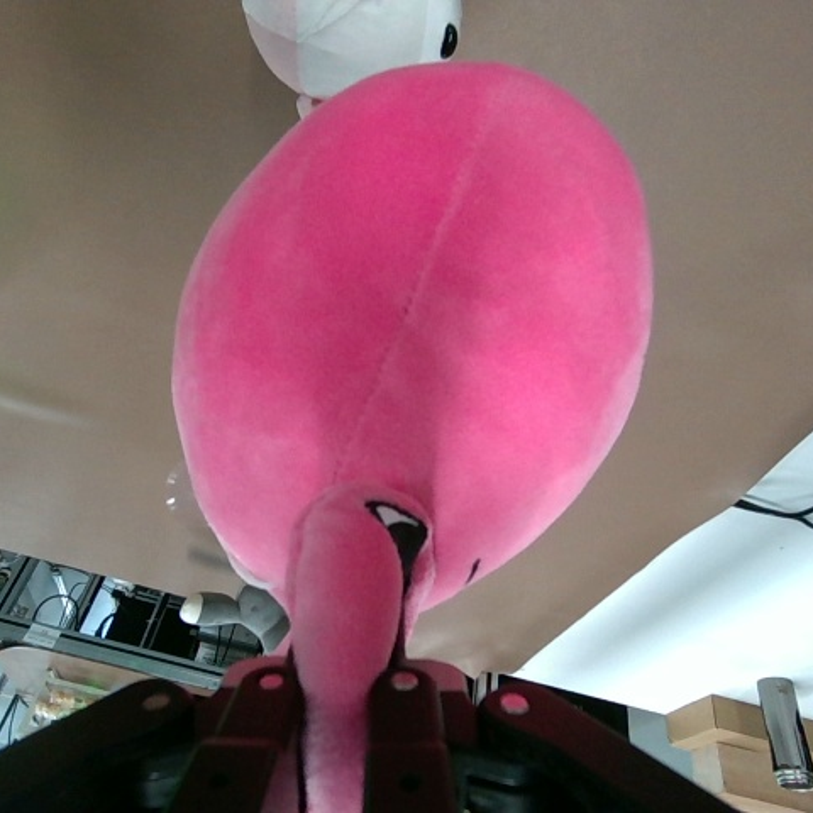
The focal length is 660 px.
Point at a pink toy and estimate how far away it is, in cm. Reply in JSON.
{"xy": [412, 331], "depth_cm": 17.2}
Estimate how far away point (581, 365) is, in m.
0.182
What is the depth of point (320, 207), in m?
0.178
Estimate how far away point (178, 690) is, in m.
0.117
